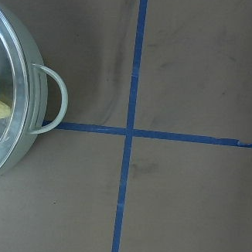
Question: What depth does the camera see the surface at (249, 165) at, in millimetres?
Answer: 506 mm

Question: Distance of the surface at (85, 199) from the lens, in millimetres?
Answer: 491 mm

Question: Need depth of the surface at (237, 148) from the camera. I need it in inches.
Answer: 20 in

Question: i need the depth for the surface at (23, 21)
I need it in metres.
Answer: 0.47 m

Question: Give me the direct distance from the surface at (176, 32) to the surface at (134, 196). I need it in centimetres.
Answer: 23 cm

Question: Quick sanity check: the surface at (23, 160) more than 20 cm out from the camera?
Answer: yes

